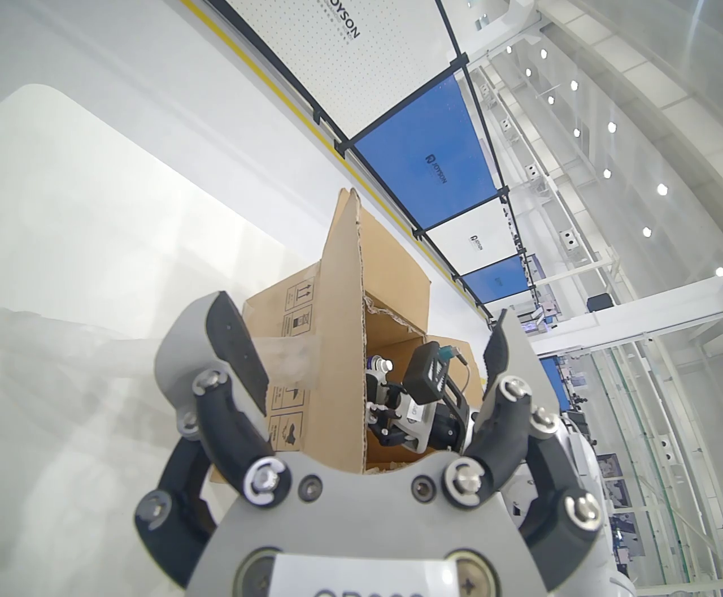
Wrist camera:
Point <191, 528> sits 0.06 metres from the camera.
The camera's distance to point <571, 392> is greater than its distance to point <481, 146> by 3.12 metres.
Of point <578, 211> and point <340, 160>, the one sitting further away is point <578, 211>.
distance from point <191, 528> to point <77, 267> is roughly 0.33 metres
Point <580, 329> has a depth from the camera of 4.95 metres.
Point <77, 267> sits 0.26 metres from the camera.
